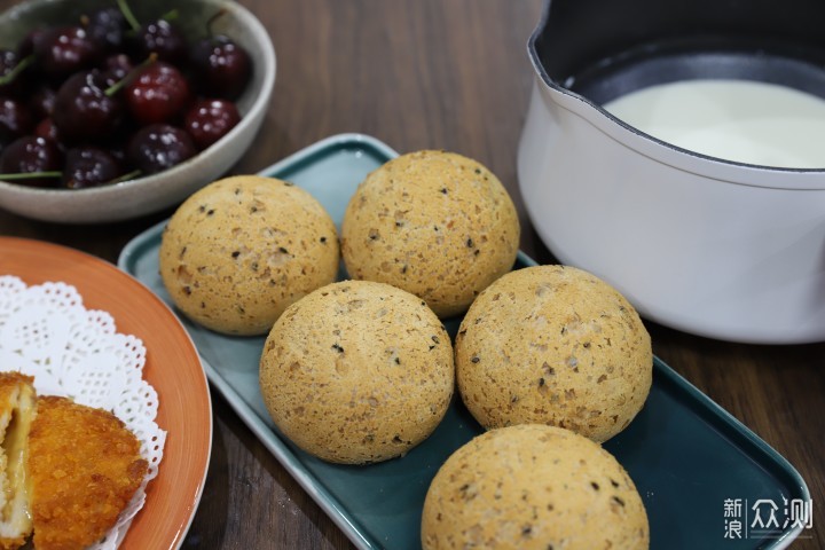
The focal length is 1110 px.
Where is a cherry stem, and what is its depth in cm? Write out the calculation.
Pixel: (130, 76)
Edge pixels: (105, 95), (156, 54)
Apparent span = sqrt((156 - 105)**2 + (95 - 54)**2) = 65 px
Actual span ~ 2.7 cm
Distance = focal length * actual span / apparent span = 1110 * 2.7 / 65 = 46.1 cm
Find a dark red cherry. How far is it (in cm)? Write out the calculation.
Pixel: (159, 148)
Edge pixels: (126, 154), (193, 142)
Apparent span = sqrt((193 - 126)**2 + (154 - 142)**2) = 68 px
Actual span ~ 2.7 cm
Distance = focal length * actual span / apparent span = 1110 * 2.7 / 68 = 44.1 cm
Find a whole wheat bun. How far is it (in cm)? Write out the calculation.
Pixel: (554, 353)
Edge pixels: (457, 337), (652, 371)
Apparent span = sqrt((652 - 457)**2 + (371 - 337)**2) = 198 px
Actual span ~ 6.6 cm
Distance = focal length * actual span / apparent span = 1110 * 6.6 / 198 = 37.0 cm
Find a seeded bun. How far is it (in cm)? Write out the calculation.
Pixel: (356, 372)
Edge pixels: (260, 384), (450, 361)
Apparent span = sqrt((450 - 260)**2 + (384 - 361)**2) = 191 px
Actual span ~ 6.3 cm
Distance = focal length * actual span / apparent span = 1110 * 6.3 / 191 = 36.6 cm
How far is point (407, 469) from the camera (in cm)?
38.0
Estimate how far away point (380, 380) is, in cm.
36.1
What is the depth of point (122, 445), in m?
0.370
